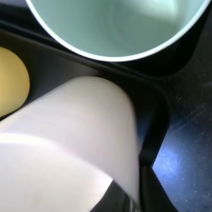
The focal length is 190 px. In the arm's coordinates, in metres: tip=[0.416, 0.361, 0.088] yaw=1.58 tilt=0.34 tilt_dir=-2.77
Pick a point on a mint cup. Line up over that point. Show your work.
Mint cup: at (119, 24)
Spot straight below the gripper: (146, 136)
Error right in the picture ≈ -0.023 m
Error up in the picture ≈ 0.088 m
Picture right, in the arm's axes = (cos(yaw), sin(yaw)) = (cos(1.58), sin(1.58)) = (-0.009, 1.000)
Picture up, in the arm's axes = (-sin(yaw), cos(yaw)) = (-1.000, -0.009)
Move = error right × picture right + error up × picture up = -0.023 × (-0.009, 1.000) + 0.088 × (-1.000, -0.009) = (-0.088, -0.024) m
New position = tip + move = (0.416, 0.361) + (-0.088, -0.024) = (0.328, 0.337) m
Distance to move = √((-0.088)² + (-0.024)²) = 0.091 m
Lined up to begin with (within 0.02 m)? 0.091 ≥ 0.02, so no
